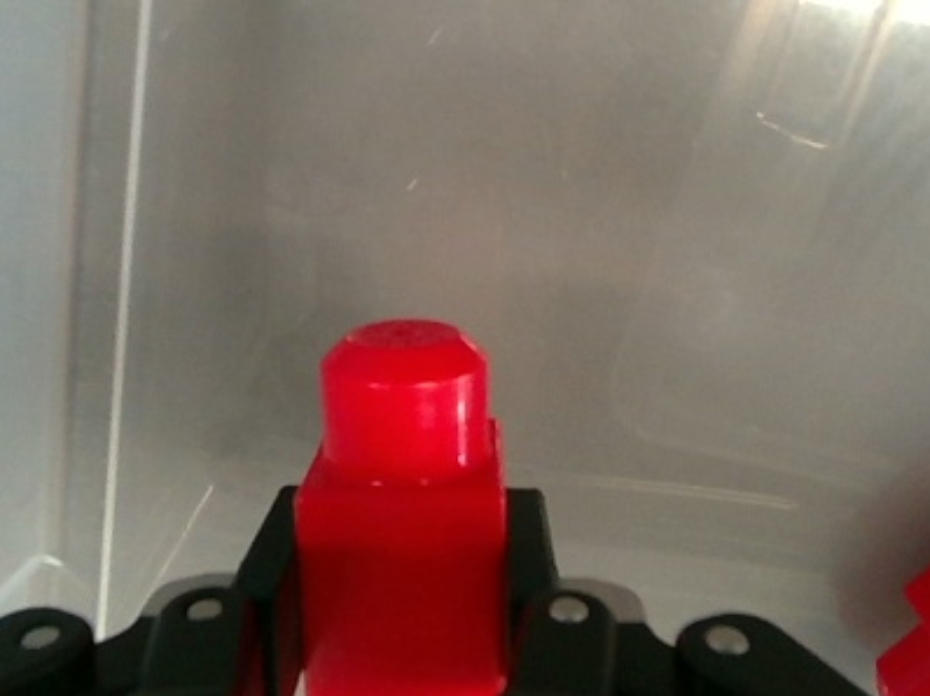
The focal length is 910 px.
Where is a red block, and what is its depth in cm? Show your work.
Pixel: (403, 517)
Edges: (295, 520), (505, 520)
Apparent size = 505 - 295 = 210 px
True size ≈ 3.2 cm
Depth = focal length · true size / apparent size = 910 · 3.2 / 210 = 13.9 cm
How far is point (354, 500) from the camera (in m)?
0.136
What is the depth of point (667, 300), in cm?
20.5
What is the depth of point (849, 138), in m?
0.194
